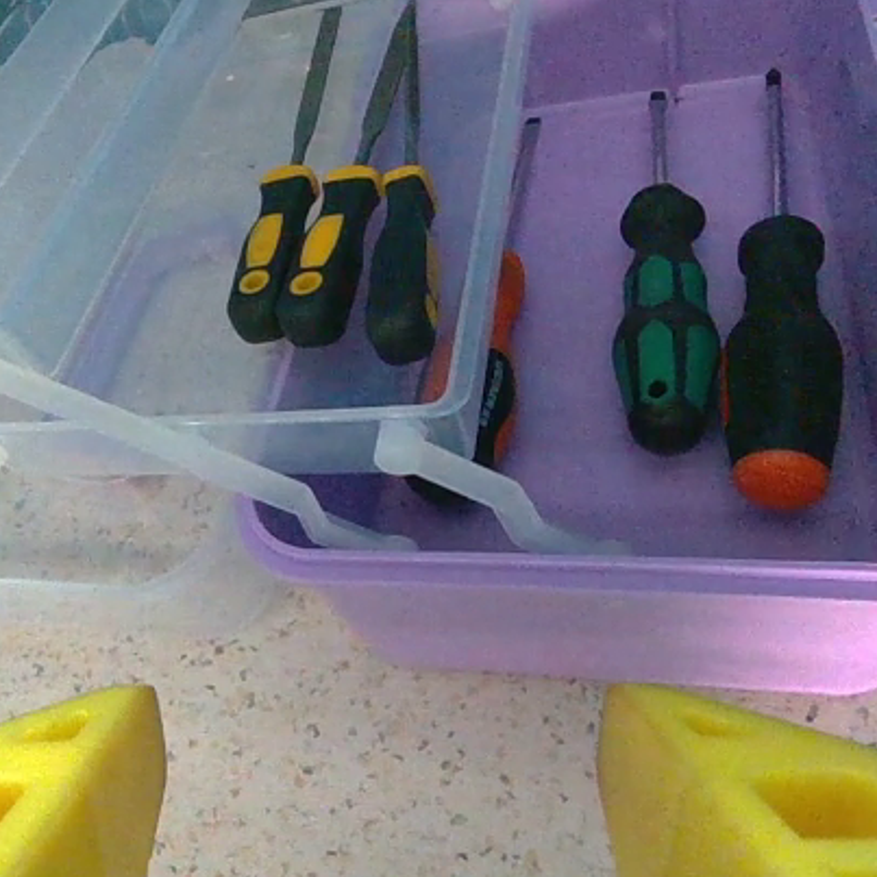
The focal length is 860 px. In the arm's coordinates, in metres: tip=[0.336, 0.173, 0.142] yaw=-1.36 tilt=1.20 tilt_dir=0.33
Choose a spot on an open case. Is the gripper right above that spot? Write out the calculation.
Open case: pixel (649, 634)
Going straight down, the gripper lands: below the image
Gap right in the image: about 0.034 m
Gap up in the image: about 0.049 m
Image right, in the arm's axes = (cos(yaw), sin(yaw)) = (cos(-1.36), sin(-1.36)) = (0.209, -0.978)
Image up, in the arm's axes = (-sin(yaw), cos(yaw)) = (0.978, 0.209)
Move = gap right * image right + gap up * image up = 0.034 * (0.209, -0.978) + 0.049 * (0.978, 0.209) = (0.055, -0.023) m
Goal = tip + move = (0.336, 0.173) + (0.055, -0.023) = (0.391, 0.150) m
Distance to move = sqrt(0.055^2 + (-0.023)^2) = 0.060 m
Lined up (within 0.02 m)? 0.060 >= 0.02, so no
